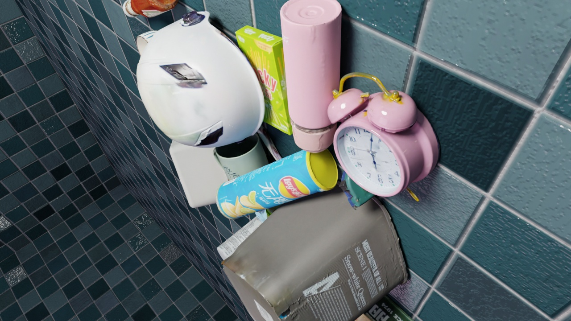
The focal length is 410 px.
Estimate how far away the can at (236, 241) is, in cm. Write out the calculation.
Edge pixels: (219, 254), (260, 221)
Actual size parallel to the image plane ≈ 12.9 cm
Size in pixels = √((260 − 219)² + (254 − 221)²) = 53 px
Depth = focal length × actual size ÷ size in pixels = 410 × 12.9 ÷ 53 = 99.8 cm
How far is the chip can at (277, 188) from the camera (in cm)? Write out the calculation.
Edge pixels: (216, 201), (336, 164)
Actual size parallel to the image plane ≈ 20.3 cm
Size in pixels = √((336 − 216)² + (201 − 164)²) = 126 px
Depth = focal length × actual size ÷ size in pixels = 410 × 20.3 ÷ 126 = 66.1 cm
